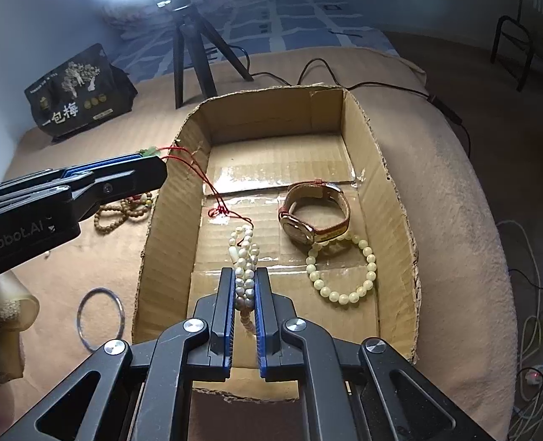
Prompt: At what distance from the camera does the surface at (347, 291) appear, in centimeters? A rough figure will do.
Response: 19 centimeters

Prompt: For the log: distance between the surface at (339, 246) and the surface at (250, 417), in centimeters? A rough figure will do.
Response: 16 centimeters

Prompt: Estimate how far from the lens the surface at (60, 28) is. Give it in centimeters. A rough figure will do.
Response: 48 centimeters

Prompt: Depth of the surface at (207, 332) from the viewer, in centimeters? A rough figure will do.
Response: 8 centimeters

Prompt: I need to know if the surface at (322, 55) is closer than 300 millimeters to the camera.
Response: No

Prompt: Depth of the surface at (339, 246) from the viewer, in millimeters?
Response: 211 millimeters

